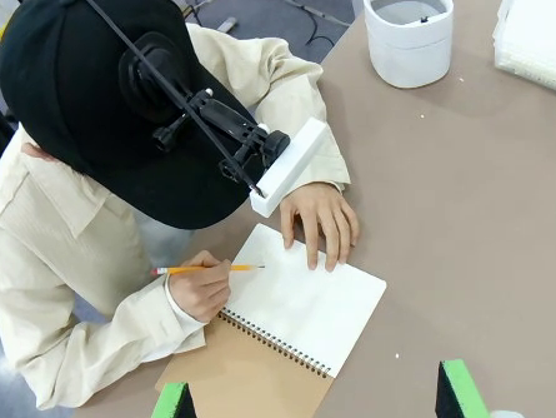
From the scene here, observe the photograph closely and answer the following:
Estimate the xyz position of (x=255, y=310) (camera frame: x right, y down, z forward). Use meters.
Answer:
(-0.030, 0.137, 0.600)

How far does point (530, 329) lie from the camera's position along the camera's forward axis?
503 mm

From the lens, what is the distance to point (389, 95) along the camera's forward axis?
28.41 inches

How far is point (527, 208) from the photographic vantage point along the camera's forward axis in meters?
0.579

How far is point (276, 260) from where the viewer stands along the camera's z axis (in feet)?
2.059

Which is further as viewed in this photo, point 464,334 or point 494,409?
point 464,334

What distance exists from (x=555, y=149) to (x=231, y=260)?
527 millimetres

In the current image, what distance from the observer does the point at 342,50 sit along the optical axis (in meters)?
0.794

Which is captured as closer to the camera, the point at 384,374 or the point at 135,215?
the point at 384,374

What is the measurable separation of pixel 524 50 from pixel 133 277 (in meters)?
0.745

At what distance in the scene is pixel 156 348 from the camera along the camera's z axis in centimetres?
54.9

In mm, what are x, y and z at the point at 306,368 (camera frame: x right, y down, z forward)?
(37, 202, 549)

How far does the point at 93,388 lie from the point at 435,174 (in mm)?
569

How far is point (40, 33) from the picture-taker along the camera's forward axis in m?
0.336

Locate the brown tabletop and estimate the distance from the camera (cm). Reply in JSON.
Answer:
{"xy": [475, 227], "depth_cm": 58.5}

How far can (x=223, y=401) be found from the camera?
0.551m

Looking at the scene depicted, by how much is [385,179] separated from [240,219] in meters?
0.222

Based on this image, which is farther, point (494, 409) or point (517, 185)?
point (517, 185)
